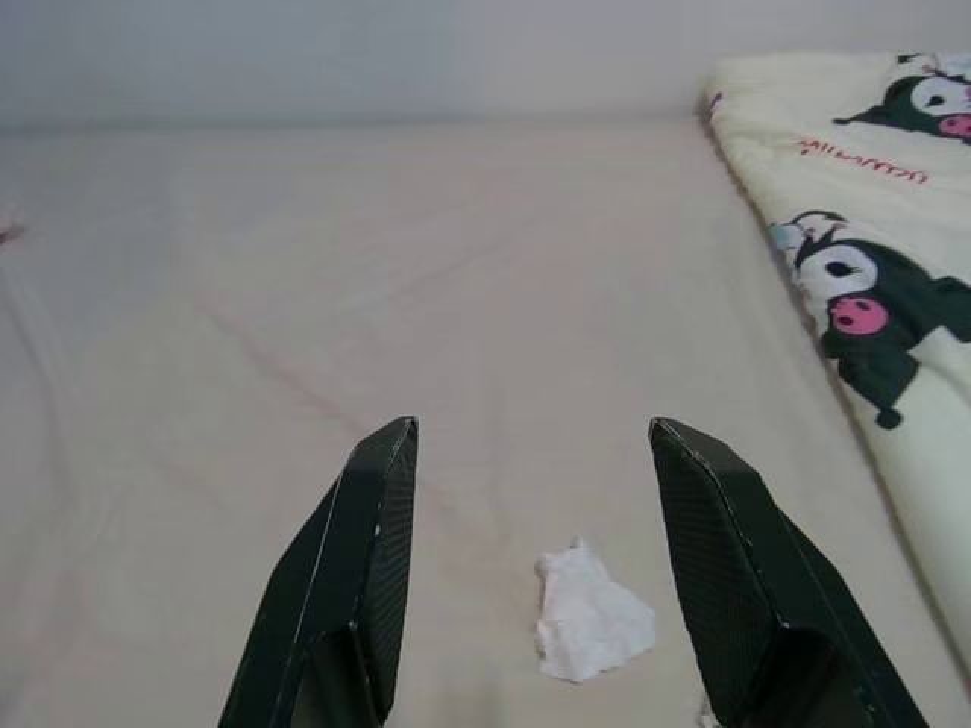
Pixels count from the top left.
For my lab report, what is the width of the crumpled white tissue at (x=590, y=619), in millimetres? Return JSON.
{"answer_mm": 73}
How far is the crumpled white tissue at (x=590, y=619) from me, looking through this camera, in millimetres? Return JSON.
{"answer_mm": 384}
